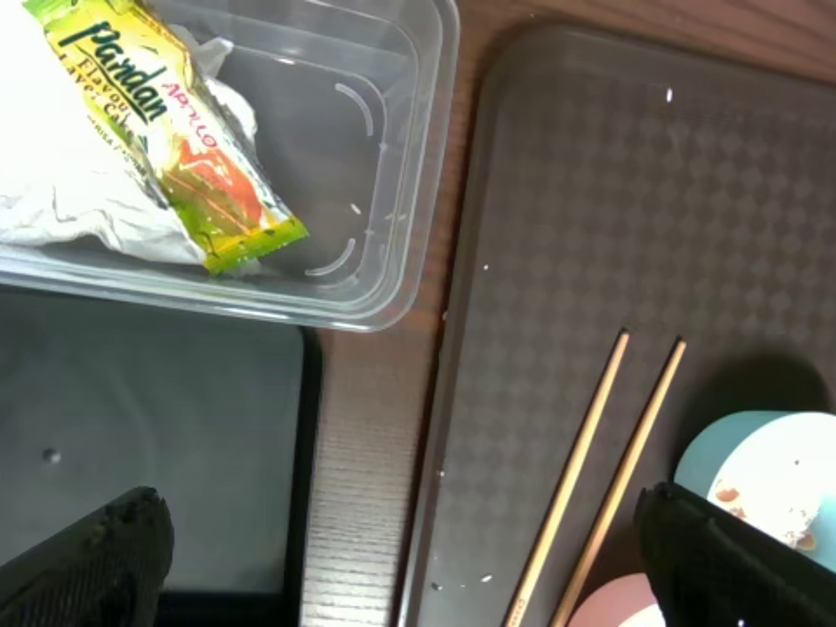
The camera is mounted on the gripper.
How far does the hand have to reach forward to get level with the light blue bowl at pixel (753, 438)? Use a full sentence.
Along the tool axis, the light blue bowl at pixel (753, 438) sits beyond the tool tip by 18.3 centimeters.
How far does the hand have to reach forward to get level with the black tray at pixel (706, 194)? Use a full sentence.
Along the tool axis, the black tray at pixel (706, 194) sits beyond the tool tip by 25.9 centimeters.
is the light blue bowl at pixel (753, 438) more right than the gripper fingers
Yep.
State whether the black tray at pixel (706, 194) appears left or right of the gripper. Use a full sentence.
Relative to my fingers, the black tray at pixel (706, 194) is on my right.
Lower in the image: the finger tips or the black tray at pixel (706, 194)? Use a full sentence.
The finger tips are lower in the image.
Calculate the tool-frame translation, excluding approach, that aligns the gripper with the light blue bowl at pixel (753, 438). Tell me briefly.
Move 19.9 centimeters right and 12.9 centimeters down.
